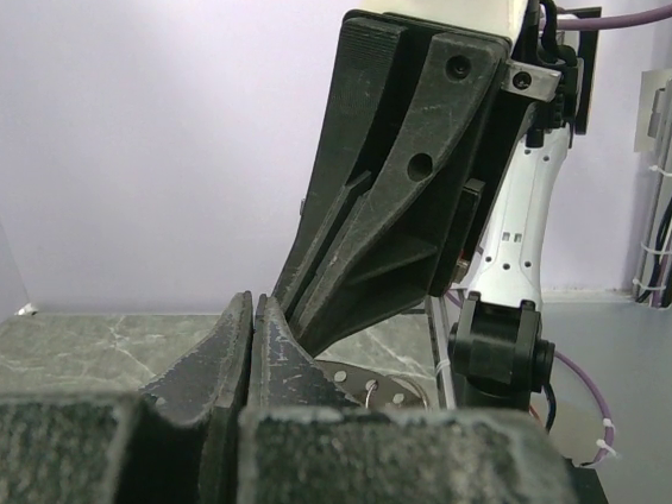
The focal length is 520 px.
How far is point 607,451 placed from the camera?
51.7 cm

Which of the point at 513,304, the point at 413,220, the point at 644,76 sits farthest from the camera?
the point at 644,76

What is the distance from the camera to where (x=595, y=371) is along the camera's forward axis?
0.628 m

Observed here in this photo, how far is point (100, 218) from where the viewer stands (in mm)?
808

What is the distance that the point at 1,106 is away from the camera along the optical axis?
738 mm

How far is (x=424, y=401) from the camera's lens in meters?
0.598

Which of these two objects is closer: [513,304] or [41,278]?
[513,304]

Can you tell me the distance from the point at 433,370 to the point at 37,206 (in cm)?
67.4

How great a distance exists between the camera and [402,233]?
0.663ft

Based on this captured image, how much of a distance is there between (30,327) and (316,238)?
0.808m

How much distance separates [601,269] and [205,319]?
59.2 cm

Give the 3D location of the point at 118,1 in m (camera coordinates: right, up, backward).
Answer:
(-0.299, 0.344, -0.668)

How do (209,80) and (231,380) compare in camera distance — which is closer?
(231,380)

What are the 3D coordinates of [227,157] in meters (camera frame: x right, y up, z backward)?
(-0.162, 0.141, -0.751)

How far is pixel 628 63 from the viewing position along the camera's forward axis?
66.7 centimetres

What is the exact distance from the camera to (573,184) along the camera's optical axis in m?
0.736

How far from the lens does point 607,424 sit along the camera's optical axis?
542 millimetres

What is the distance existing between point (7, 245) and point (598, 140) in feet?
3.067

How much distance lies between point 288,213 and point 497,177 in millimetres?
596

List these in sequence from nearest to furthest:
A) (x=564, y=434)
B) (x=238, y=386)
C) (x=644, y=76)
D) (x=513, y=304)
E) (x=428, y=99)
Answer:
1. (x=238, y=386)
2. (x=428, y=99)
3. (x=513, y=304)
4. (x=564, y=434)
5. (x=644, y=76)

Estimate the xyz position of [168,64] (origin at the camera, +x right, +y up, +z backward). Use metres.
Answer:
(-0.238, 0.265, -0.700)

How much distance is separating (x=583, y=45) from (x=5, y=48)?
752 mm

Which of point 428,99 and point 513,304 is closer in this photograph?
point 428,99
